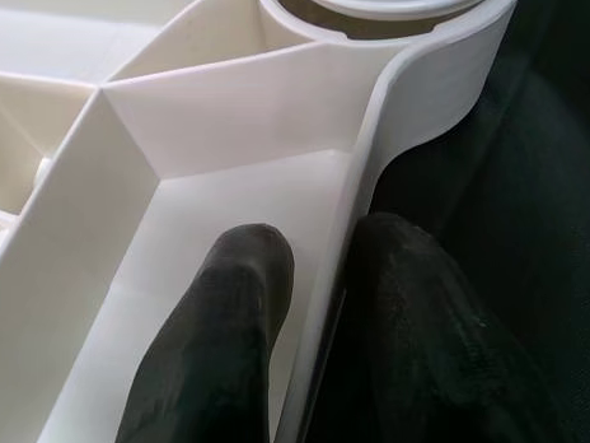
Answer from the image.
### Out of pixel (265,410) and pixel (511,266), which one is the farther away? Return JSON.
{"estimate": "pixel (511,266)"}

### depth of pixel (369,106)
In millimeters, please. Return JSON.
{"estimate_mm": 104}

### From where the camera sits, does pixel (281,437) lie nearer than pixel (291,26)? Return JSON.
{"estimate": true}

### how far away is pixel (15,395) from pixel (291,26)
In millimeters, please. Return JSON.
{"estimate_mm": 102}

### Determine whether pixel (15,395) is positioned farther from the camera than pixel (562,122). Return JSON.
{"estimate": false}

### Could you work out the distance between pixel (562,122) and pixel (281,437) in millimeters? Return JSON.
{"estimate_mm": 111}

